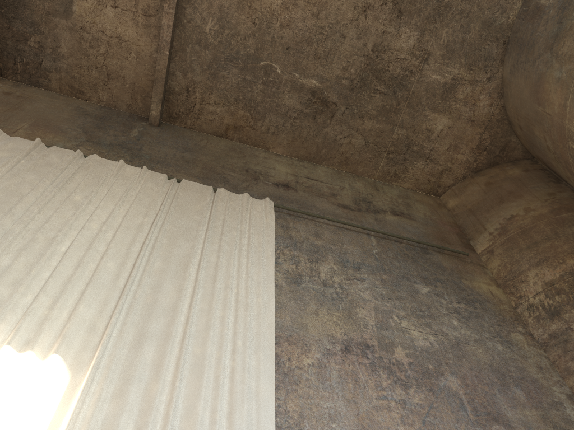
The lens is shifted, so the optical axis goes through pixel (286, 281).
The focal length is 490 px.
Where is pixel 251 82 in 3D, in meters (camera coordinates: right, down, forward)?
(-0.69, -3.93, 9.70)

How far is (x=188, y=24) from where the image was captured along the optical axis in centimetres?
912

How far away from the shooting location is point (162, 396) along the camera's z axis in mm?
4153

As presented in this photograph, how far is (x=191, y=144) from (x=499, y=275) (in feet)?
20.1

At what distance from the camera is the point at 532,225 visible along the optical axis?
28.5 feet

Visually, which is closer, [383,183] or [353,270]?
[353,270]

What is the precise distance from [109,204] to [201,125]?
14.2 ft

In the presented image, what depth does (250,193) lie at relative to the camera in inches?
332

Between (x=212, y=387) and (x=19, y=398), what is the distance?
1.53 metres

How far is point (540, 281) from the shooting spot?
7682 millimetres

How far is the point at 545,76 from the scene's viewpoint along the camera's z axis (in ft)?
26.7

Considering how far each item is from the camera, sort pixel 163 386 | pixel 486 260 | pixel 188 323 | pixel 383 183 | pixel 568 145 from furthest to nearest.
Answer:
pixel 383 183
pixel 486 260
pixel 568 145
pixel 188 323
pixel 163 386

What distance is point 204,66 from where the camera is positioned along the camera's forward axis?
952cm

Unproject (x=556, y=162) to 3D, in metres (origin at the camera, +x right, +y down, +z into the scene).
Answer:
(4.79, -2.12, 8.74)

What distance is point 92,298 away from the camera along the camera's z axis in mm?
4876

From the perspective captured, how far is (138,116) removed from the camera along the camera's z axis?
392 inches

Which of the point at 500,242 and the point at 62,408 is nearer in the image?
the point at 62,408

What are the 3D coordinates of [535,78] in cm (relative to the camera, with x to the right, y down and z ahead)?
(427, -350, 848)

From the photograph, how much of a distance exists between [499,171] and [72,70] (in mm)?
8905

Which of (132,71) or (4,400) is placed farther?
(132,71)

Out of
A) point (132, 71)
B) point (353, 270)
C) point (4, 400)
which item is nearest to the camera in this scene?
point (4, 400)

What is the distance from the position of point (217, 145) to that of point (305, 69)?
7.43ft

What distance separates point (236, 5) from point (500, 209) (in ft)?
20.4
